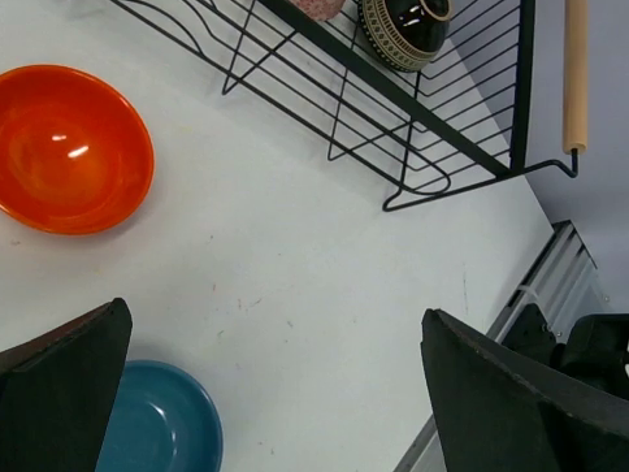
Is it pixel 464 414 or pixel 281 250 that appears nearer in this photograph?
pixel 464 414

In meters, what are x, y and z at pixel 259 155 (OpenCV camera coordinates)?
(-0.051, -0.073, 0.467)

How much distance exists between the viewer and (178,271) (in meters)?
0.40

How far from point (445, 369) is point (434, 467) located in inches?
17.38

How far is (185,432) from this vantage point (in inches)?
14.01

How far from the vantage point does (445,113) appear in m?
0.66

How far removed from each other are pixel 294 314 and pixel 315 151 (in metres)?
0.16

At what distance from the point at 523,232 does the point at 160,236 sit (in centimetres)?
51.1

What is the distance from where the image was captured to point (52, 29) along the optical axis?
379 mm

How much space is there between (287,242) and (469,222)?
0.906 feet

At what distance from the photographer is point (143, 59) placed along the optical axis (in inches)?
16.47

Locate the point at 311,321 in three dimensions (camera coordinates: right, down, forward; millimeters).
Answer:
(-3, 78, 461)

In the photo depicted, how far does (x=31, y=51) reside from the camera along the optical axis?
1.202 ft

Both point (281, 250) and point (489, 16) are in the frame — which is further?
point (489, 16)

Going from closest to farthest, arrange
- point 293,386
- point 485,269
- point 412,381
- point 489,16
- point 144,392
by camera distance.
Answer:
point 144,392 → point 293,386 → point 412,381 → point 485,269 → point 489,16

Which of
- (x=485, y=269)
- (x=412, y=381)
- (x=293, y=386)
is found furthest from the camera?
(x=485, y=269)

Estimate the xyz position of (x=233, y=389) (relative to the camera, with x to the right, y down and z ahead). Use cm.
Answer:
(-6.5, 12.3, 40.1)

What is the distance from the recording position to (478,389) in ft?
0.34

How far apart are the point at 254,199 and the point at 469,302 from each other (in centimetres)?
30.1

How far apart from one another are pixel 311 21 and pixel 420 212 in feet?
1.01

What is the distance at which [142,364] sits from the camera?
1.082 ft

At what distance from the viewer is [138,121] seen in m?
0.34

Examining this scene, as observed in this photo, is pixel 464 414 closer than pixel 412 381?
Yes
